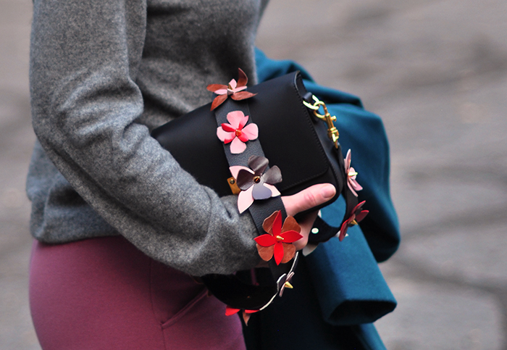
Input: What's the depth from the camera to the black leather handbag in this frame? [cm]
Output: about 88.3 cm
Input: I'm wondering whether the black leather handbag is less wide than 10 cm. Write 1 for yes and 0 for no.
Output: 0
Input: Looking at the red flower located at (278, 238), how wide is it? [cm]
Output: about 5.1 cm
